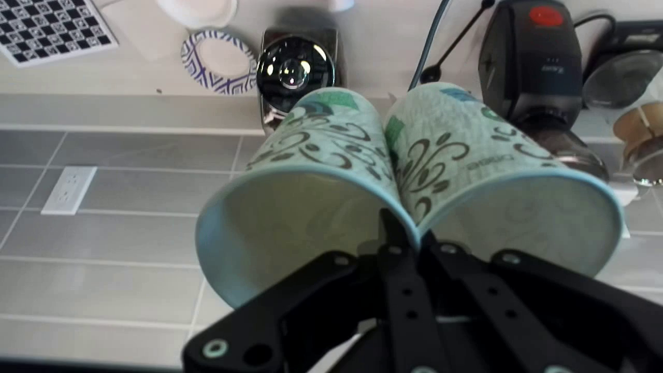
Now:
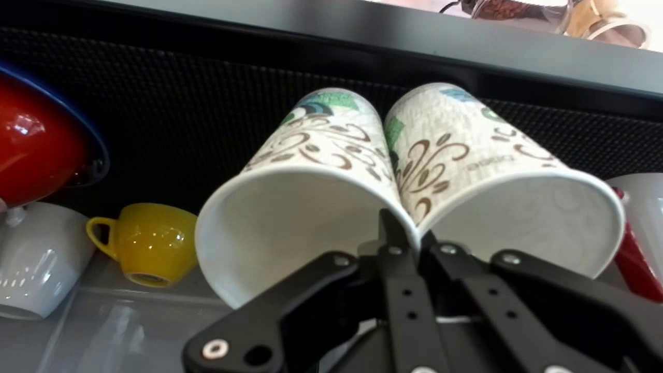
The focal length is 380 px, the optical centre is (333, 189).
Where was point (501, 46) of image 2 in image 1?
out of view
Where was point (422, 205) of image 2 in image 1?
moved
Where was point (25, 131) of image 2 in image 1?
out of view
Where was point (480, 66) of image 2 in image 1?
out of view
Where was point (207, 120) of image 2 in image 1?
out of view
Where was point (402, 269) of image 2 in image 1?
on the gripper
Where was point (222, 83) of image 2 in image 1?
out of view
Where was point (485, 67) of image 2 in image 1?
out of view
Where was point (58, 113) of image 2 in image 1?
out of view
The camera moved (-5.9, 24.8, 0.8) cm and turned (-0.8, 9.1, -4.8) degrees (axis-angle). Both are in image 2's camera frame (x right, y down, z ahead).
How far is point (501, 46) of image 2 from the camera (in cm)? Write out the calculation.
Match in image 1: out of view, so can't triangulate
Depth ≈ 22.8 cm
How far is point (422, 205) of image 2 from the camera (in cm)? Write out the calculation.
Match in image 1: it moved, so can't triangulate
Depth ≈ 14.6 cm
